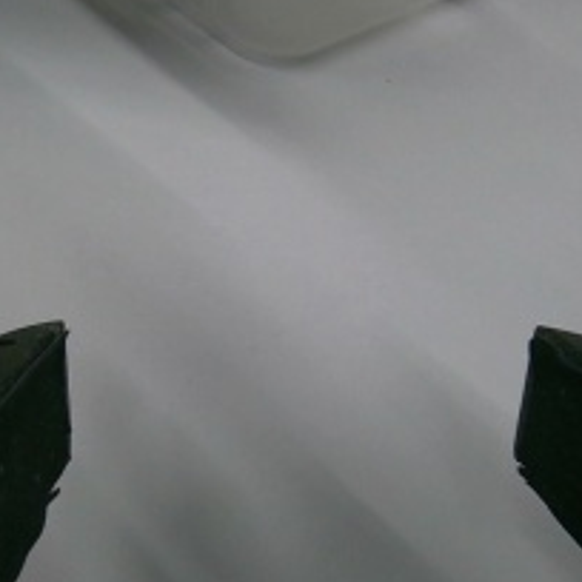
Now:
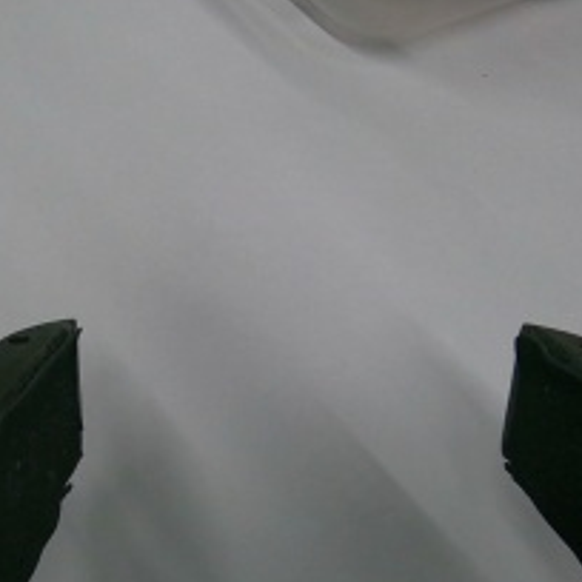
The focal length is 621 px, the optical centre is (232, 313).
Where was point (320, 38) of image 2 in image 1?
[233, 60]
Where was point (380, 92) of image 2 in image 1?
[291, 105]
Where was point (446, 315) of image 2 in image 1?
[356, 305]
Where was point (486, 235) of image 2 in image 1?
[394, 228]
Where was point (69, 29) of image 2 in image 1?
out of view
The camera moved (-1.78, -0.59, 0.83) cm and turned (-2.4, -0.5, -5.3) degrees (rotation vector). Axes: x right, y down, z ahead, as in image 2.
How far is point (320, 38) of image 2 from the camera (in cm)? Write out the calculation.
In image 1: (233, 60)
Lens distortion: small
Without the rotation = (233, 60) rotated by (2.4, 0.5, 5.3) degrees = (263, 31)
Disparity in x = 263 − 320 = -57 px
Pixels from centre = 263 − 232 = 31 px
Depth = (focal length × move right − pixels from centre × move ahead) ÷ disparity = (621 × (-1.78) − 31 × 0.83) ÷ (-57) = (-1105.38 − 25.73) ÷ (-57) = -1131.11 ÷ (-57) = 19.8 cm
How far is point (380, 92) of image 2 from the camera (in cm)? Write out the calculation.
In image 1: (291, 105)
Lens distortion: small
Without the rotation = (291, 105) rotated by (2.4, 0.5, 5.3) degrees = (318, 82)
Disparity in x = 318 − 380 = -62 px
Pixels from centre = 318 − 232 = 86 px
Depth = (focal length × move right − pixels from centre × move ahead) ÷ disparity = (621 × (-1.78) − 86 × 0.83) ÷ (-62) = (-1105.38 − 71.38) ÷ (-62) = -1176.76 ÷ (-62) = 19.0 cm
